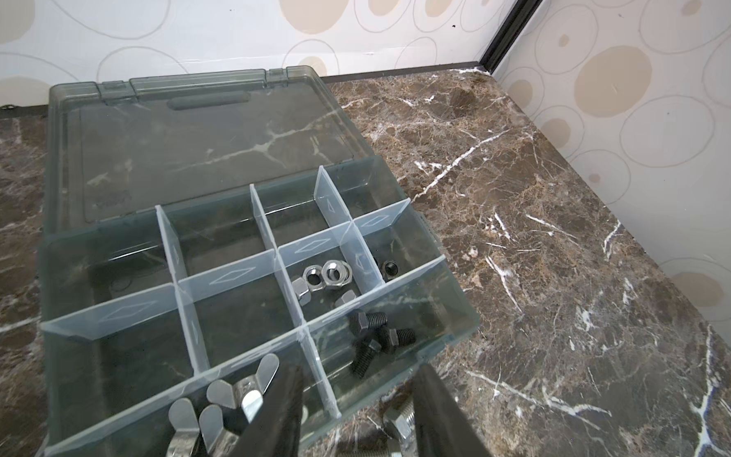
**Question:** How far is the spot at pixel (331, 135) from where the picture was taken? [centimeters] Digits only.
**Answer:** 37.5

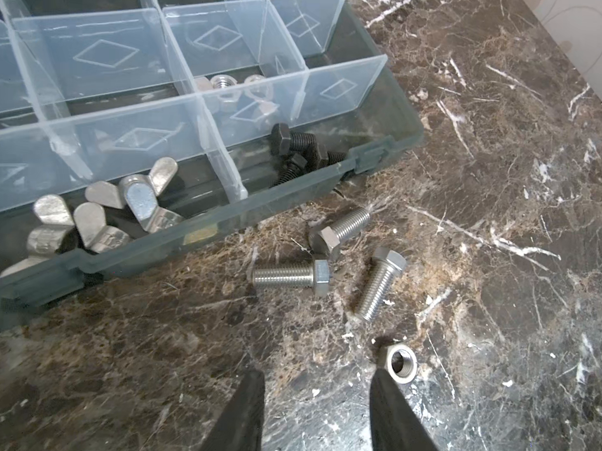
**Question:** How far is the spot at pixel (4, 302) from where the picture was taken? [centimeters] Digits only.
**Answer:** 12.5

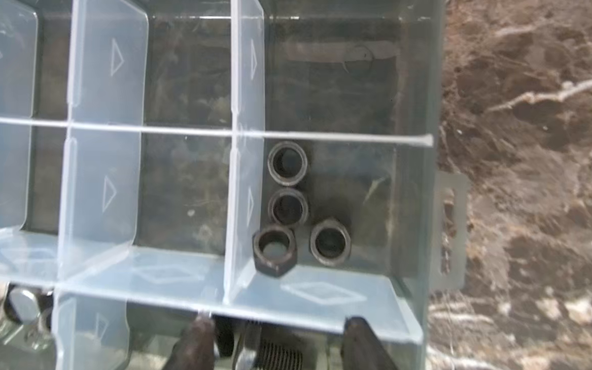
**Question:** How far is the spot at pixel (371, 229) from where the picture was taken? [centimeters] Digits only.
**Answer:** 18.3

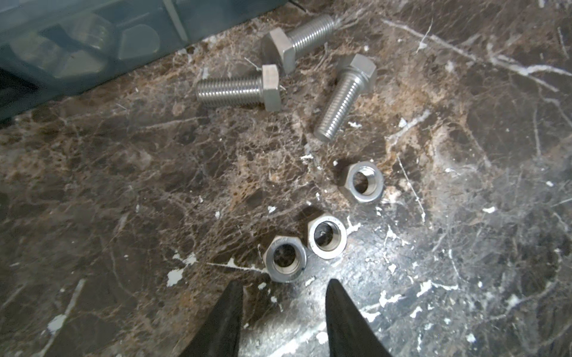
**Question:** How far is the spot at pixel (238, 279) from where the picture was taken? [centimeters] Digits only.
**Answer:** 12.2

